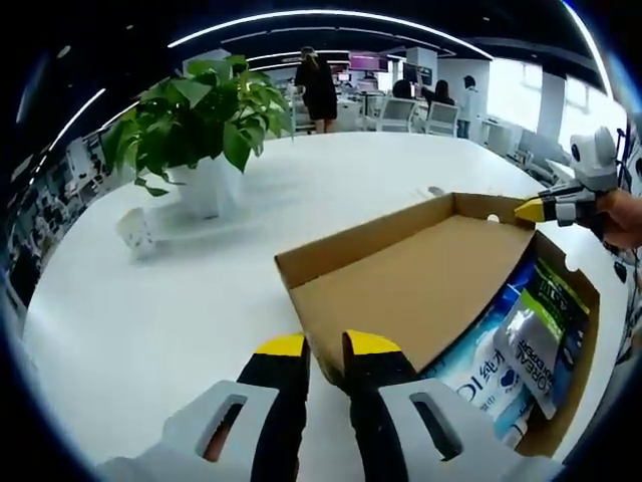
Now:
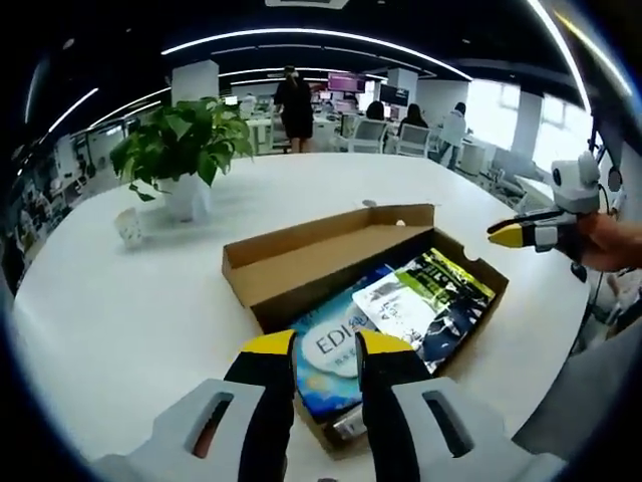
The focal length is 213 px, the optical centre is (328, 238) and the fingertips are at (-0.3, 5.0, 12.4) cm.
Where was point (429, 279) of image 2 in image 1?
[548, 300]
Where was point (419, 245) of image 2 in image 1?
[530, 255]
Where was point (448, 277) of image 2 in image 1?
[559, 295]
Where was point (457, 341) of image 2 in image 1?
[572, 372]
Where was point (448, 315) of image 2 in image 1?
[565, 343]
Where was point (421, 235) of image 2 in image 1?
[530, 242]
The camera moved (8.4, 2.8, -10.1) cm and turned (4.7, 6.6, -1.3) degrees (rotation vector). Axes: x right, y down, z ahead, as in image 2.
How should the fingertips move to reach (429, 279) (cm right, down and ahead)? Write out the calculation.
Same point in image 1: (548, 300)
Lens distortion: too large to triangulate
Depth ≈ 23.9 cm
Right of the camera ≈ 12.5 cm
Down from the camera ≈ 5.0 cm
From the fingertips = (right, down, depth) - fingertips = (12.5, 5.0, 23.9) - (-0.3, 5.0, 12.4) = (12.8, 0.0, 11.5) cm
Between the fingers? no
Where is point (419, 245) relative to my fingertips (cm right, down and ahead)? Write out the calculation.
Same point in image 1: (530, 255)
Lens distortion: too large to triangulate
Depth ≈ 29.9 cm
Right of the camera ≈ 13.7 cm
Down from the camera ≈ 1.0 cm
From the fingertips = (right, down, depth) - fingertips = (13.7, 1.0, 29.9) - (-0.3, 5.0, 12.4) = (14.0, -4.0, 17.5) cm
Between the fingers? no
